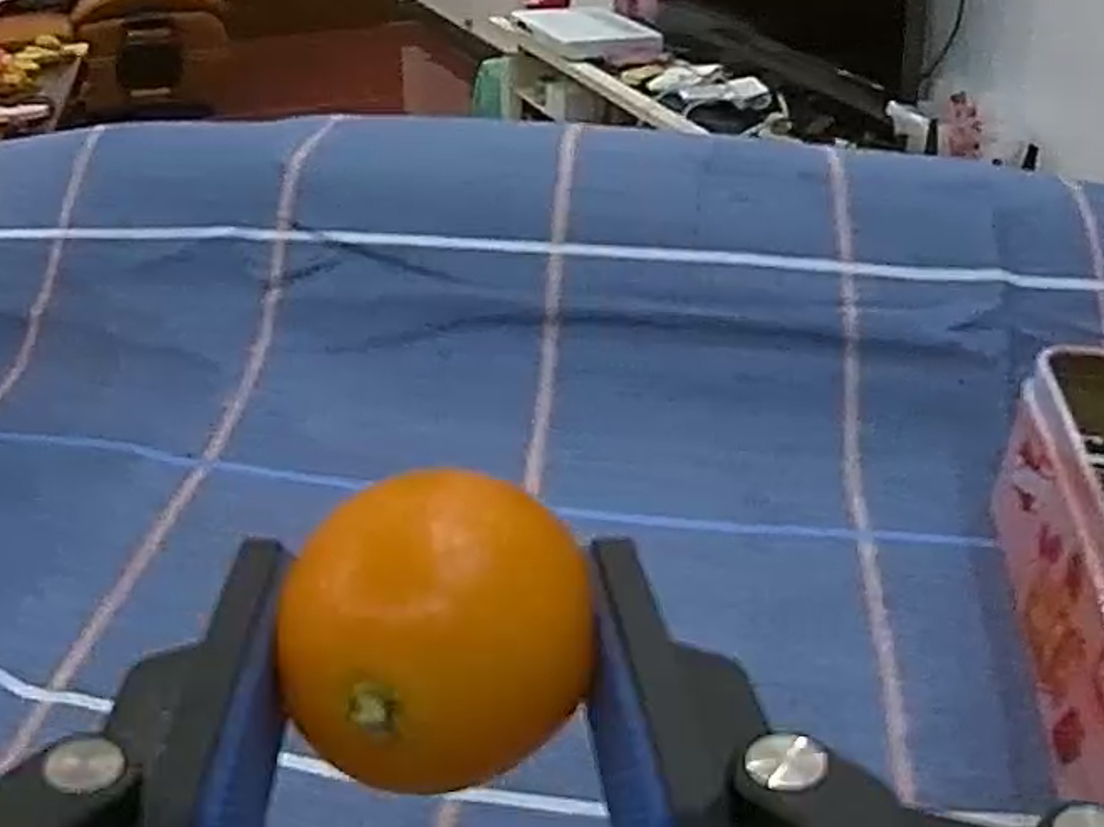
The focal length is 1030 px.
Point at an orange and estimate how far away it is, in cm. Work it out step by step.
Location: (442, 606)
Edges: (276, 631), (593, 631)
Size in the image = 593 - 276 = 317 px
True size ~ 3.2 cm
Depth = focal length * true size / size in the image = 1030 * 3.2 / 317 = 10.4 cm
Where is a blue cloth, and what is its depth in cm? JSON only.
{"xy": [479, 280], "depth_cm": 31.5}
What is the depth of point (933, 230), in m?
0.296
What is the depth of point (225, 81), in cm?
360.0
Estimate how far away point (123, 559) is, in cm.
24.6
